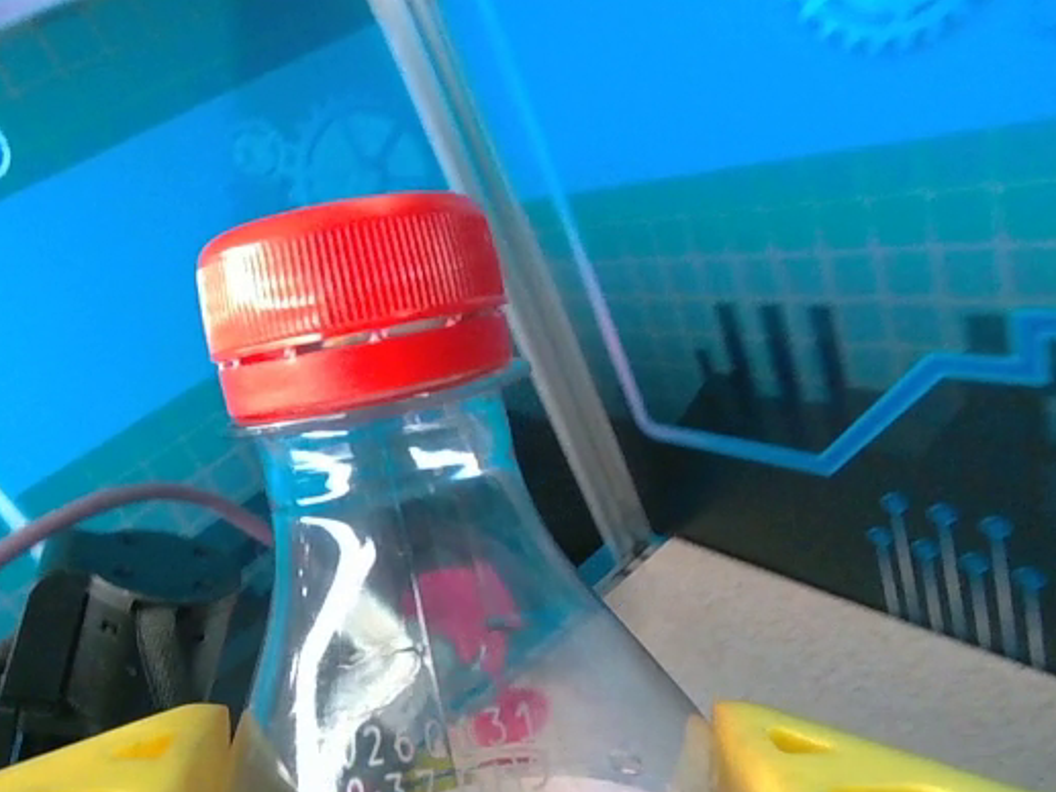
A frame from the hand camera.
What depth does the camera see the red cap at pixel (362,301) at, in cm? ~7.8 cm.
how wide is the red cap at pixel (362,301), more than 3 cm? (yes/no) No.
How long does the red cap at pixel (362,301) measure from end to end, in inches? ~1.3 in.
